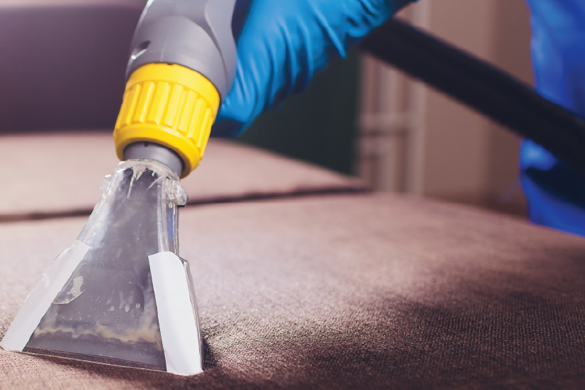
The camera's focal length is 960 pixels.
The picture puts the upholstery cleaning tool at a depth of 19.9 in.
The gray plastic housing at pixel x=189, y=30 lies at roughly 20.2 in from the camera.
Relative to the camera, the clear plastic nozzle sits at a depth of 19.5 in.
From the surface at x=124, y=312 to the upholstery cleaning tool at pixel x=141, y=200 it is 2.4 in.
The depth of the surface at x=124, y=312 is 19.2 in.
